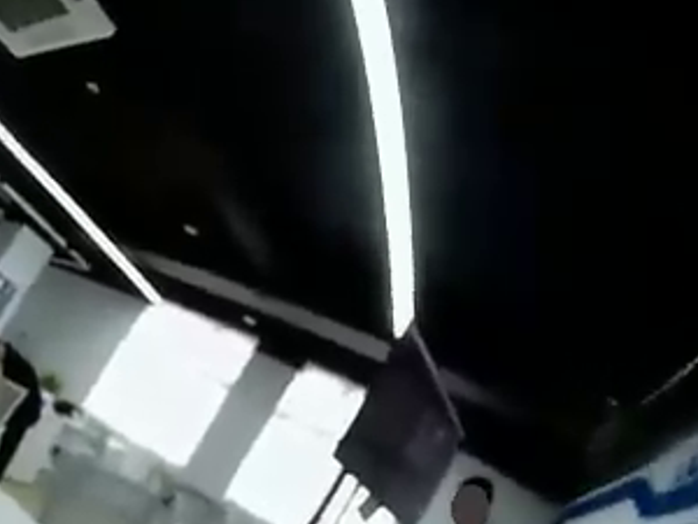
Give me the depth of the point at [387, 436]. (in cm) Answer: 108.5
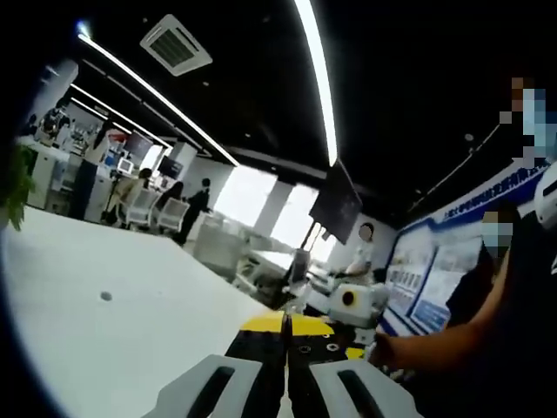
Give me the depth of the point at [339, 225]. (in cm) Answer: 116.1
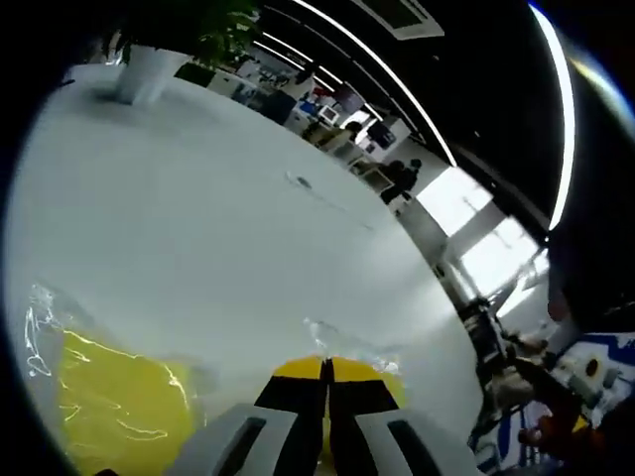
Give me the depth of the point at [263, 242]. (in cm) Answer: 22.3
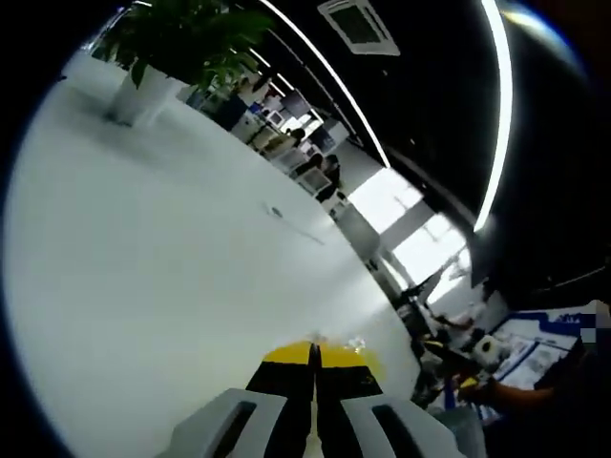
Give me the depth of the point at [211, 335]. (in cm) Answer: 16.5
